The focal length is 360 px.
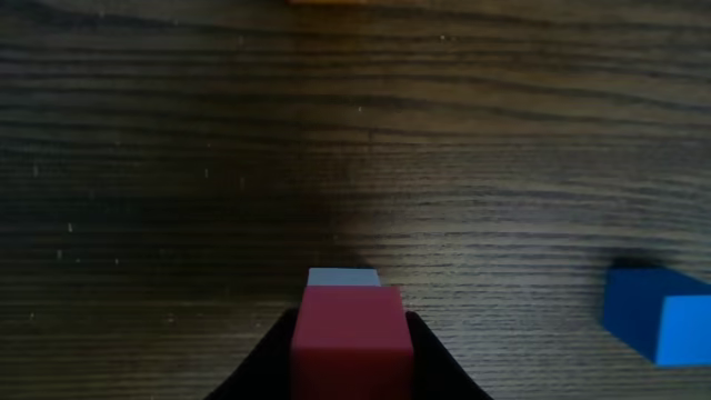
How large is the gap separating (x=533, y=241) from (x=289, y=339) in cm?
10.8

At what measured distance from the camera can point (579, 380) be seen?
0.500ft

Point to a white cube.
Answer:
[341, 277]

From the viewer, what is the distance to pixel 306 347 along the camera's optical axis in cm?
7.4

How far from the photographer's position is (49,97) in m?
0.12

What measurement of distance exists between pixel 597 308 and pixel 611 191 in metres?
0.05

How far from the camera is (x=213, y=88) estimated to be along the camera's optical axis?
126 mm

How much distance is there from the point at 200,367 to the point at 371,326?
97 millimetres

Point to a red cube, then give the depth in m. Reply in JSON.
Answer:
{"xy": [350, 332], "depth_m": 0.077}

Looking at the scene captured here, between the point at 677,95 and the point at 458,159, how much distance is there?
0.09 m

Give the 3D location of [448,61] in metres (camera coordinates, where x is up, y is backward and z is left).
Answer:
(0.050, -0.129, -0.036)

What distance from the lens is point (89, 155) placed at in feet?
0.42

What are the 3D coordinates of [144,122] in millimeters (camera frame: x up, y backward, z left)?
(28, -126, 71)

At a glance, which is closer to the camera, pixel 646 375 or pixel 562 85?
pixel 562 85

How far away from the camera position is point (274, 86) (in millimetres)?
127

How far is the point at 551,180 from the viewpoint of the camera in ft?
0.45

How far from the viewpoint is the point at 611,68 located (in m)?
0.13
